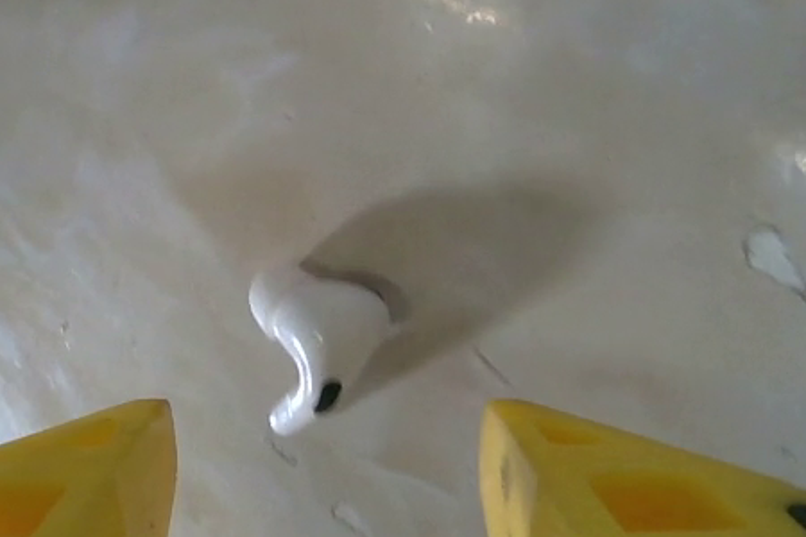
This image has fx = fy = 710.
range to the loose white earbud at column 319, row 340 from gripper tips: 16 millimeters
